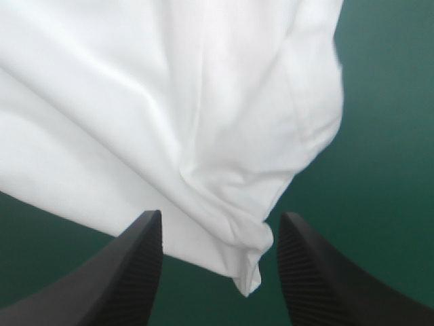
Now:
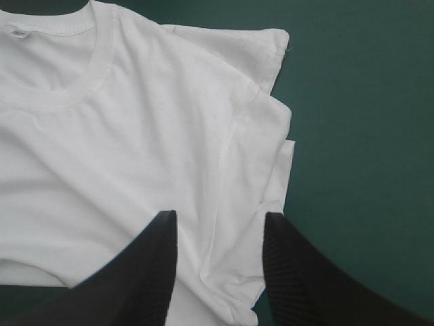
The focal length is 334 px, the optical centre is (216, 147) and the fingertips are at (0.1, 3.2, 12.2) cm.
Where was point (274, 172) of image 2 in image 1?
out of view
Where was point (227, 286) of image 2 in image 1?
[224, 189]
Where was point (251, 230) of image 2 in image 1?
[266, 90]
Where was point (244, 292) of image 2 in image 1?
[252, 197]
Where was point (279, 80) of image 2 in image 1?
out of view
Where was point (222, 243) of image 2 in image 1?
[215, 114]
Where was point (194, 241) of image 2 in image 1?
[167, 112]
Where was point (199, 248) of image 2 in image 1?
[175, 125]
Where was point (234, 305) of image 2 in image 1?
[235, 217]
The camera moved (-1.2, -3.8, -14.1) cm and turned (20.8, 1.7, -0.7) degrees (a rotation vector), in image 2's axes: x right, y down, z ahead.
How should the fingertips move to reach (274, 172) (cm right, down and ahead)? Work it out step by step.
In image 1: out of view, so can't triangulate
Depth ≈ 32.2 cm
Right of the camera = (x - centre x) * depth / focal length = (274 - 216) * 32.2 / 334 = 5.6 cm
Down from the camera = (y - centre y) * depth / focal length = (172 - 147) * 32.2 / 334 = 2.4 cm
Offset = (right, down, depth) - fingertips = (5.6, 2.4, 32.2) - (0.1, 3.2, 12.2) = (5.5, -0.8, 20.0) cm
Would closing now pinch that exact spot? no
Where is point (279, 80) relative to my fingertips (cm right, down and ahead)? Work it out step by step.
In image 1: out of view, so can't triangulate
Depth ≈ 33.3 cm
Right of the camera = (x - centre x) * depth / focal length = (279 - 216) * 33.3 / 334 = 6.3 cm
Down from the camera = (y - centre y) * depth / focal length = (80 - 147) * 33.3 / 334 = -6.7 cm
Offset = (right, down, depth) - fingertips = (6.3, -6.7, 33.3) - (0.1, 3.2, 12.2) = (6.2, -9.9, 21.1) cm
Would closing now pinch that exact spot? no
